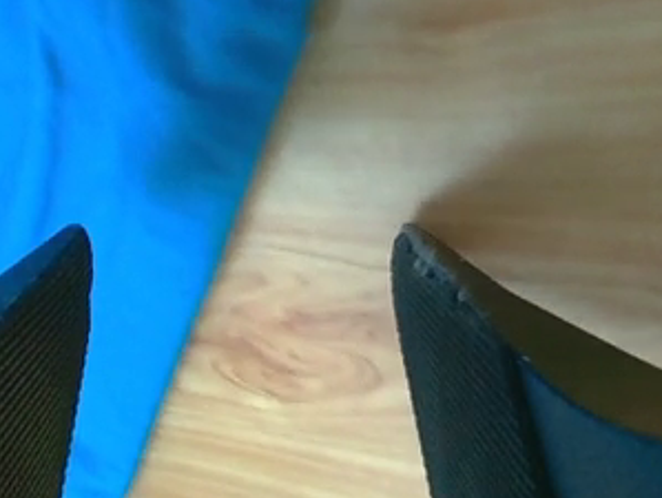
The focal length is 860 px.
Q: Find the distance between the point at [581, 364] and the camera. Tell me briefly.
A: The point at [581, 364] appears at a camera distance of 9.3 cm.
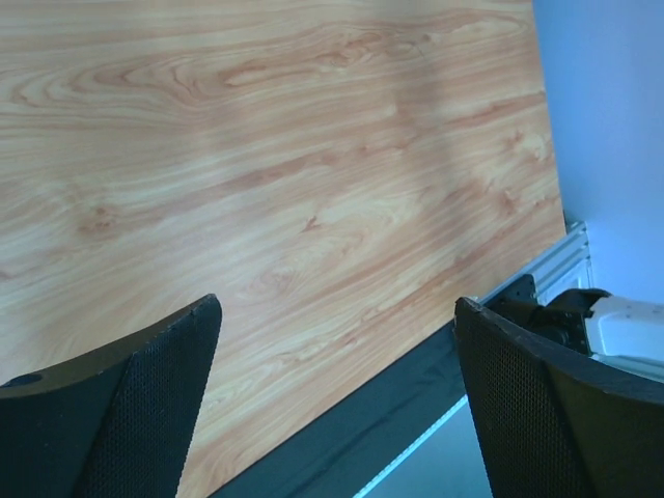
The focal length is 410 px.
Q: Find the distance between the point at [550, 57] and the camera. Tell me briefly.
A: The point at [550, 57] appears at a camera distance of 69.8 cm.
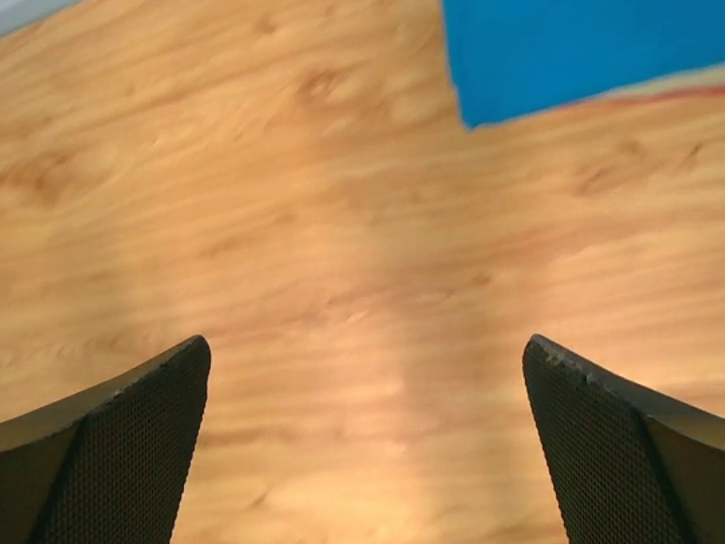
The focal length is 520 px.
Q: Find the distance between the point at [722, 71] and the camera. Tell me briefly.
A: The point at [722, 71] appears at a camera distance of 32.1 cm.
